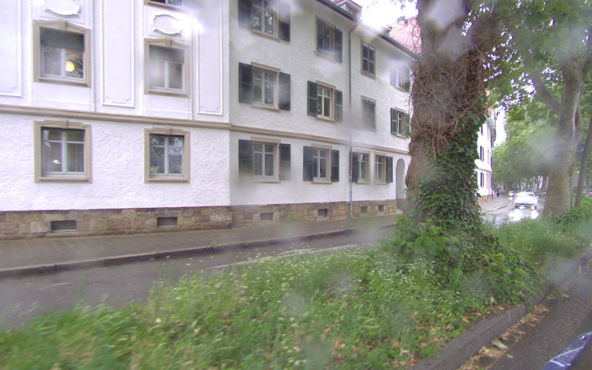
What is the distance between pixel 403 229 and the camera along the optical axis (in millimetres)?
5316

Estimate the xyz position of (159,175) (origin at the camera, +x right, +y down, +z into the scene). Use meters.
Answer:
(-4.84, -0.32, 12.13)

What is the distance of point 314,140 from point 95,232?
9713 mm

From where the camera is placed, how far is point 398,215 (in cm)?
499

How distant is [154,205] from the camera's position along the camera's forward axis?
11867mm

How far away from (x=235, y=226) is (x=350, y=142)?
7.94 m

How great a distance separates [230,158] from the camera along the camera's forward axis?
43.9 ft

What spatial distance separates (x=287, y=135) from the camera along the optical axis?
1507cm

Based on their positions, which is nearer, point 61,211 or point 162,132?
point 61,211

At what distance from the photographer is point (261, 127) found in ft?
46.7

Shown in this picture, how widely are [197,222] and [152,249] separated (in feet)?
12.3

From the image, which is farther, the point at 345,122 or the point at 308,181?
the point at 345,122

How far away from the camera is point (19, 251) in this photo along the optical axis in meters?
8.40

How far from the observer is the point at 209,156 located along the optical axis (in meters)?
12.7

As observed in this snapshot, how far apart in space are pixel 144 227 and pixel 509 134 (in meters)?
84.8

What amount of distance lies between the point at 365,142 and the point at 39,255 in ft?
50.3

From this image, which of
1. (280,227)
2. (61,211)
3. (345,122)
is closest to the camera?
(61,211)

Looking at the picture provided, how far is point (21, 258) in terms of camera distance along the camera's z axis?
24.2ft

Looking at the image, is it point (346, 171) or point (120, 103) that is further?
point (346, 171)

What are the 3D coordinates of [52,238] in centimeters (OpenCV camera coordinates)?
(-736, 156, 1019)

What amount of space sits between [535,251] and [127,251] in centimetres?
878

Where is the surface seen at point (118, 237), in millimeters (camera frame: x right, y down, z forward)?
(-5666, 1598, 10843)

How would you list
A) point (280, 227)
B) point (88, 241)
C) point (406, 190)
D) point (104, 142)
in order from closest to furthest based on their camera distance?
point (406, 190), point (88, 241), point (104, 142), point (280, 227)
